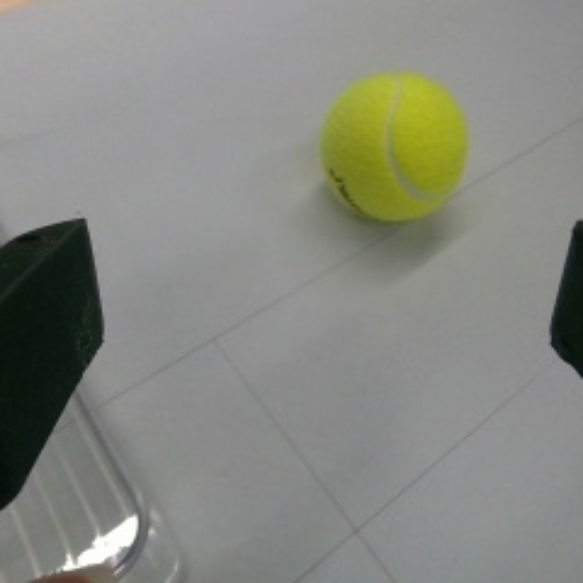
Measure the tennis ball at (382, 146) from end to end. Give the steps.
Actual span ≈ 6.2 cm
Opposite edges: (321, 146), (467, 146)
Apparent span = 467 - 321 = 146 px
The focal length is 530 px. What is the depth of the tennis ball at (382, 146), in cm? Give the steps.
Depth = focal length * actual span / apparent span = 530 * 6.2 / 146 = 22.5 cm
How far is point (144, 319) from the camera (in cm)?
22.4
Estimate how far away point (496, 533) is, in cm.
18.3
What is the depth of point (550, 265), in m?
0.251
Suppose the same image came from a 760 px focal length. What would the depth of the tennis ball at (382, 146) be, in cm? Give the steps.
Depth = focal length * actual span / apparent span = 760 * 6.2 / 146 = 32.3 cm
